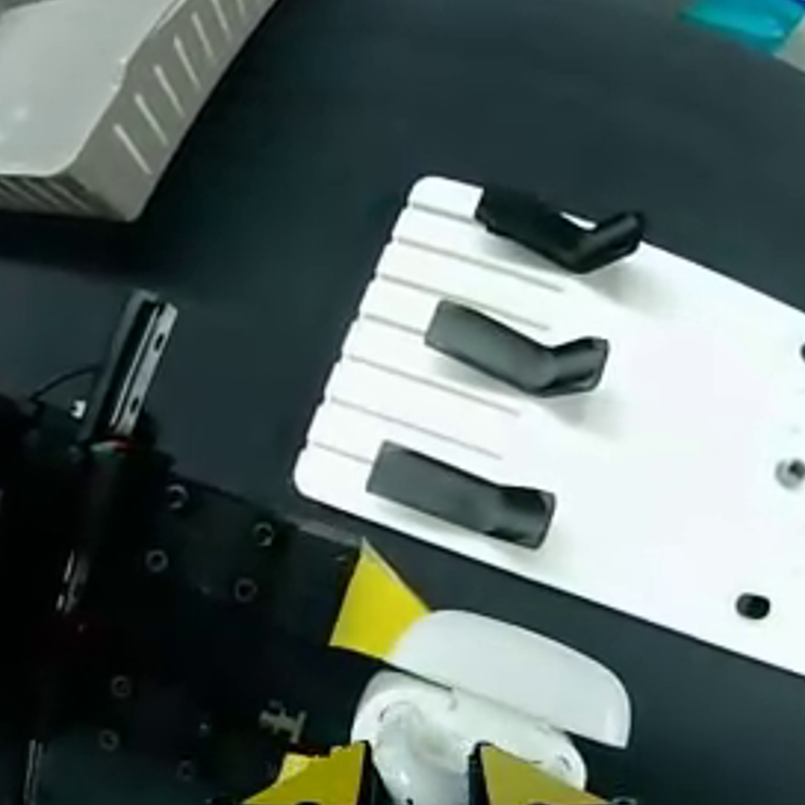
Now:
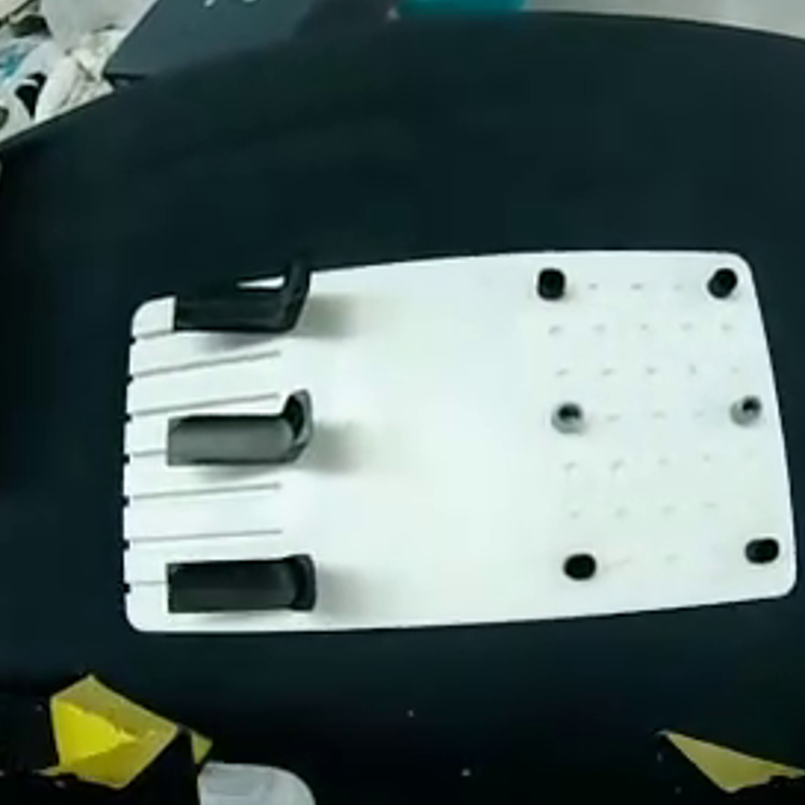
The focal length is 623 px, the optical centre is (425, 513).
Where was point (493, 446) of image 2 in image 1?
[722, 467]
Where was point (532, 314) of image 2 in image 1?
[791, 368]
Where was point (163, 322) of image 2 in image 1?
[458, 206]
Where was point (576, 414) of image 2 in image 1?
[799, 473]
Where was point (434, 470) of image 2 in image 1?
[666, 465]
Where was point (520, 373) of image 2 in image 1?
[766, 414]
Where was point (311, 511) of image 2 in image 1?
[540, 450]
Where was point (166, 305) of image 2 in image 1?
[466, 192]
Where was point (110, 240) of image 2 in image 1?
[403, 99]
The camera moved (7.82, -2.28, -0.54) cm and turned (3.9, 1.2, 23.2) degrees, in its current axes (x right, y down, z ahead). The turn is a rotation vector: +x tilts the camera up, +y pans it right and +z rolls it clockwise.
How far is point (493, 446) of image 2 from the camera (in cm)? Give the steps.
In image 1: (722, 467)
Lens distortion: too large to triangulate
Estimated depth ≈ 25.2 cm
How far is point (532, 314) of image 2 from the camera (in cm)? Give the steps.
In image 1: (791, 368)
Lens distortion: too large to triangulate
Estimated depth ≈ 25.5 cm
